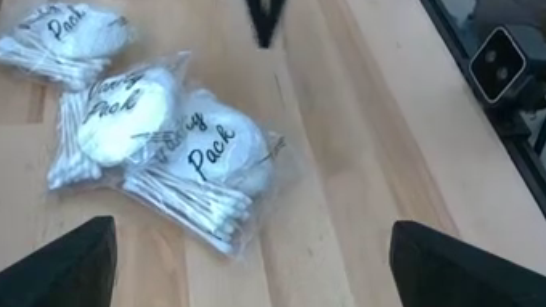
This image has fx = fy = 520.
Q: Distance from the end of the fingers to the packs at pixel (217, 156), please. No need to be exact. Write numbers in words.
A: nineteen centimetres
